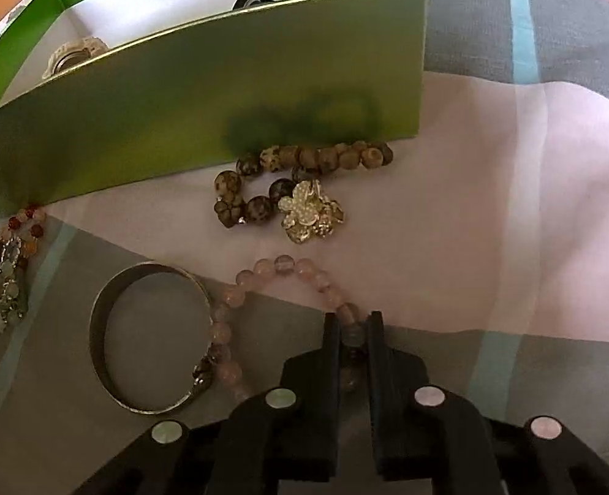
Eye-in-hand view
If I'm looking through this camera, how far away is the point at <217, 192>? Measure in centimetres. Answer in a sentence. The camera is separated from the point at <217, 192> by 15.9 cm.
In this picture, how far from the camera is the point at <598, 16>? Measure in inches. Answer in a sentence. The distance between the lens and the point at <598, 16> is 6.9 in.
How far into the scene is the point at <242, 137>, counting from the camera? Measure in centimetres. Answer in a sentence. The z-distance from the camera to the point at <242, 137> is 15.0 cm.
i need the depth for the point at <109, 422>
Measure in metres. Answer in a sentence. The point at <109, 422> appears at a camera distance of 0.126 m.
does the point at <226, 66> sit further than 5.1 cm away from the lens Yes.
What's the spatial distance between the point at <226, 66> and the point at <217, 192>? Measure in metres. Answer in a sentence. Taking depth into account, the point at <226, 66> and the point at <217, 192> are 0.058 m apart.
